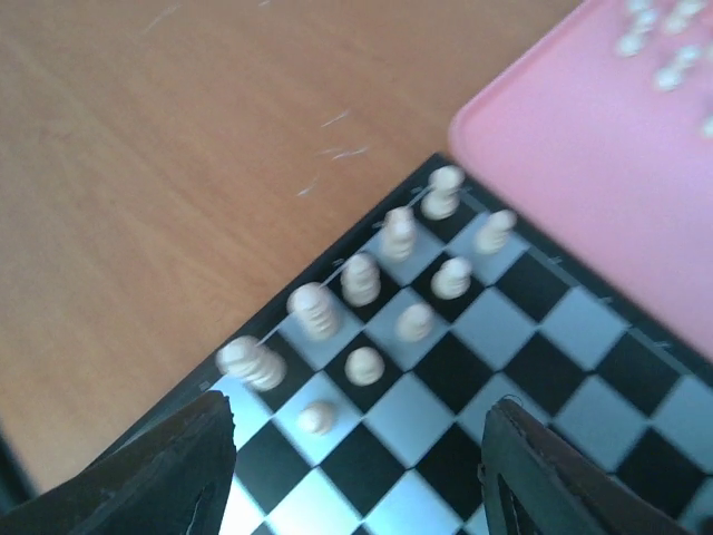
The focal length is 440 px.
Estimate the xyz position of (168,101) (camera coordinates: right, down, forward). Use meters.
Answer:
(-0.135, -0.118, 0.310)

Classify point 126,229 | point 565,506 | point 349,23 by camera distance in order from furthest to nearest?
point 349,23
point 126,229
point 565,506

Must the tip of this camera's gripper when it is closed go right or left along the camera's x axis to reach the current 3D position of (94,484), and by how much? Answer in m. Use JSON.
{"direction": "left", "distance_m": 0.036}

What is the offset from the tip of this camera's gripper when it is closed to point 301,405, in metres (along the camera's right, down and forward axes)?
(-0.029, 0.034, 0.120)

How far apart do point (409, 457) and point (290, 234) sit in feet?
0.47

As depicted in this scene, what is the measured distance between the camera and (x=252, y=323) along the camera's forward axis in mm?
233

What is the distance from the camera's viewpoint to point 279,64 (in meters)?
0.32

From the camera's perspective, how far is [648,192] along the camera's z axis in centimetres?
26.1

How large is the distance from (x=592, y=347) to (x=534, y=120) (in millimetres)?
151

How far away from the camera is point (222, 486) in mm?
91

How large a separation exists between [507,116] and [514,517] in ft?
0.86

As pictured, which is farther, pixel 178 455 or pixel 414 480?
pixel 414 480

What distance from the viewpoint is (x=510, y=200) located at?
264mm

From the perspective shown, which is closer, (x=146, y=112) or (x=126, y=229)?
(x=126, y=229)

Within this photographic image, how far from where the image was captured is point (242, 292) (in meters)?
0.26

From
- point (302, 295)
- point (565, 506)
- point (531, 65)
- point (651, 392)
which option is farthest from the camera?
point (531, 65)

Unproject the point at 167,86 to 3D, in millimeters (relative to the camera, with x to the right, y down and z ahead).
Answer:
(-138, -131, 316)

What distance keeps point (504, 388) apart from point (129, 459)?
18.6 centimetres

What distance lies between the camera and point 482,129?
28.3 centimetres

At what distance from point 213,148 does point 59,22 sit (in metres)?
0.19

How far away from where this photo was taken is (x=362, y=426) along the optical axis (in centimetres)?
21.1

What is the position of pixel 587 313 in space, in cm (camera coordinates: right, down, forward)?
(11.9, 2.4, 22.5)

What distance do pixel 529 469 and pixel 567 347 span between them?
0.17 meters

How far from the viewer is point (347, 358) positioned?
0.730ft

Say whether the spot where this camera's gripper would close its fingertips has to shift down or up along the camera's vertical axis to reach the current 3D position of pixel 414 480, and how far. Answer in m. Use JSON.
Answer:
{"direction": "down", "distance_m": 0.065}

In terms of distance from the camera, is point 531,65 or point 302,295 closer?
point 302,295

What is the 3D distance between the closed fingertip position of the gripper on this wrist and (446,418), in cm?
12.8
